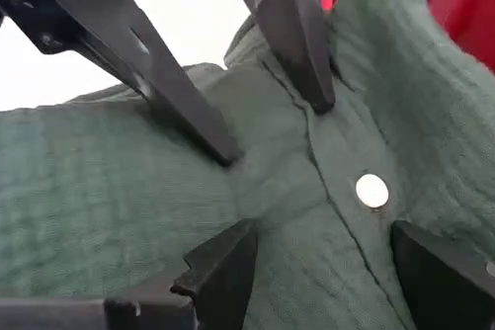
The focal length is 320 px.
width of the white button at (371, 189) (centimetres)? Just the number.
1.3
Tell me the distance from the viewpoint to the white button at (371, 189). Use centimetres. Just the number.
11.5
